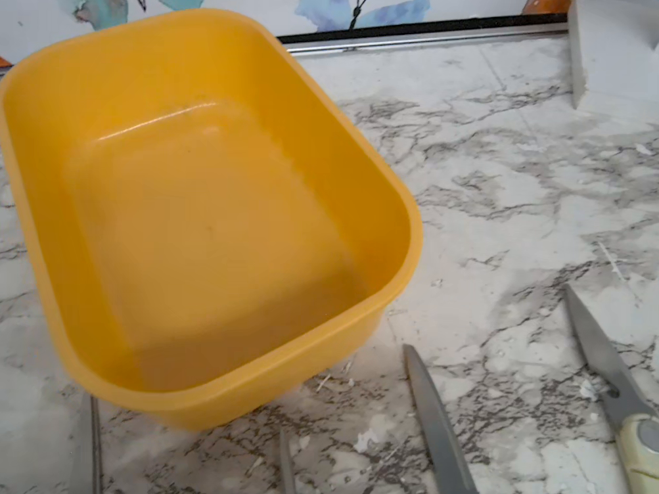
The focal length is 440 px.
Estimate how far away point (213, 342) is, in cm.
24.1
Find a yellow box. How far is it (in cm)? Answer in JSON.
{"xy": [213, 239], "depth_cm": 27.8}
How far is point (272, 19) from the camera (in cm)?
41.3
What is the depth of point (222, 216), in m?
0.287
